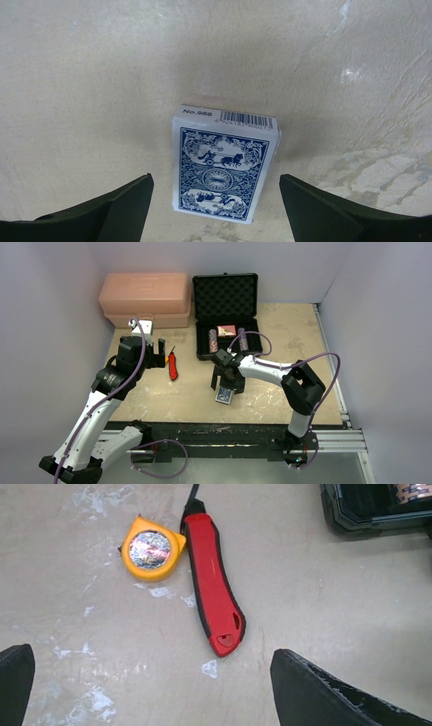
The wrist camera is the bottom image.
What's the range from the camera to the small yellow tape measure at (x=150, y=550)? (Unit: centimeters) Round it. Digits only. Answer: 41
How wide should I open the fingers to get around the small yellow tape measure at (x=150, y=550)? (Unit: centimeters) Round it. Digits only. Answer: 6
